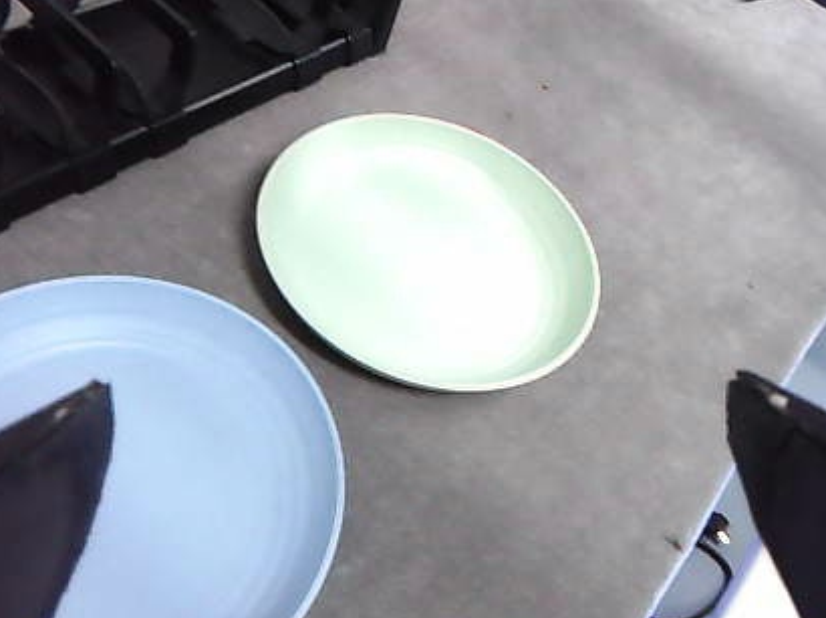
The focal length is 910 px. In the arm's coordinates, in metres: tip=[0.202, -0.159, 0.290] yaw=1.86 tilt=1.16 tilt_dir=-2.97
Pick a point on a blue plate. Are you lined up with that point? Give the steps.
Blue plate: pixel (208, 554)
Where the gripper would land, going straight down: below the image
Gap right in the image: about -0.025 m
Gap up in the image: about 0.099 m
Image right, in the arm's axes = (cos(yaw), sin(yaw)) = (cos(1.86), sin(1.86)) = (-0.285, 0.958)
Image up, in the arm's axes = (-sin(yaw), cos(yaw)) = (-0.958, -0.285)
Move = gap right * image right + gap up * image up = -0.025 * (-0.285, 0.958) + 0.099 * (-0.958, -0.285) = (-0.088, -0.052) m
Target = tip + move = (0.202, -0.159) + (-0.088, -0.052) = (0.114, -0.211) m
Length of the move = sqrt((-0.088)^2 + (-0.052)^2) = 0.102 m
Lined up (within 0.02 m)? 0.102 >= 0.02, so no
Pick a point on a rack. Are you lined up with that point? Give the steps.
Rack: pixel (81, 105)
Where the gripper would land, going straight down: below the image
Gap right in the image: about -0.133 m
Gap up in the image: about 0.334 m
Image right, in the arm's axes = (cos(yaw), sin(yaw)) = (cos(1.86), sin(1.86)) = (-0.285, 0.958)
Image up, in the arm's axes = (-sin(yaw), cos(yaw)) = (-0.958, -0.285)
Move = gap right * image right + gap up * image up = -0.133 * (-0.285, 0.958) + 0.334 * (-0.958, -0.285) = (-0.282, -0.223) m
Target = tip + move = (0.202, -0.159) + (-0.282, -0.223) = (-0.080, -0.382) m
Length of the move = sqrt((-0.282)^2 + (-0.223)^2) = 0.360 m
Lined up (within 0.02 m)? 0.360 >= 0.02, so no
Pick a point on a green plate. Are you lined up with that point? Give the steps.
Green plate: pixel (418, 242)
Where the gripper would land, going straight down: below the image
Gap right in the image: about 0.066 m
Gap up in the image: about 0.299 m
Image right, in the arm's axes = (cos(yaw), sin(yaw)) = (cos(1.86), sin(1.86)) = (-0.285, 0.958)
Image up, in the arm's axes = (-sin(yaw), cos(yaw)) = (-0.958, -0.285)
Move = gap right * image right + gap up * image up = 0.066 * (-0.285, 0.958) + 0.299 * (-0.958, -0.285) = (-0.305, -0.022) m
Target = tip + move = (0.202, -0.159) + (-0.305, -0.022) = (-0.103, -0.181) m
Length of the move = sqrt((-0.305)^2 + (-0.022)^2) = 0.306 m
Lined up (within 0.02 m)? 0.306 >= 0.02, so no
